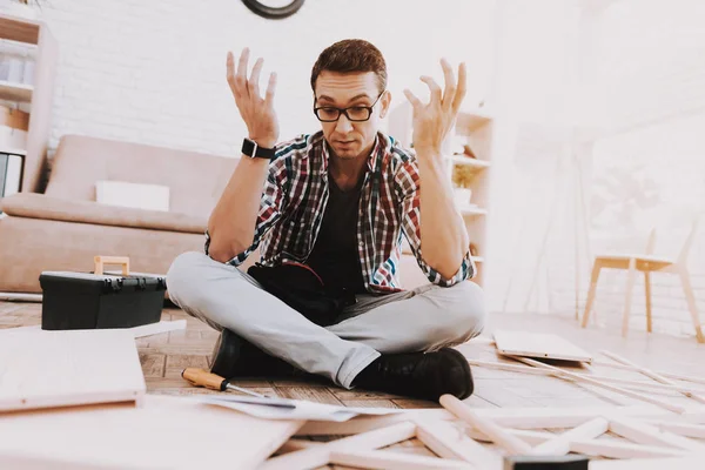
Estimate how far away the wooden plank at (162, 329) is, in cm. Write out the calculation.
Edge pixels: (131, 333), (187, 323)
Real span ≈ 18.8 cm
Span in pixels = √((187 - 131)² + (333 - 323)²) = 57 px
Focal length ≈ 500 px
Depth = focal length · real span / span in pixels = 500 · 18.8 / 57 = 164.9 cm
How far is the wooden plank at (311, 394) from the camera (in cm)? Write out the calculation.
Edge pixels: (273, 389), (338, 398)
Real span ≈ 13.6 cm
Span in pixels = √((338 - 273)² + (398 - 389)²) = 66 px
Depth = focal length · real span / span in pixels = 500 · 13.6 / 66 = 103.0 cm
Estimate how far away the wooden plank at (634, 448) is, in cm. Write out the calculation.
Edge pixels: (573, 442), (679, 454)
Real span ≈ 16.4 cm
Span in pixels = √((679 - 573)² + (454 - 442)²) = 107 px
Depth = focal length · real span / span in pixels = 500 · 16.4 / 107 = 76.6 cm
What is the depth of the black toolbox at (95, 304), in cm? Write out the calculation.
Edge pixels: (41, 300), (164, 300)
Real span ≈ 34.0 cm
Span in pixels = 164 - 41 = 123 px
Depth = focal length · real span / span in pixels = 500 · 34.0 / 123 = 138.2 cm
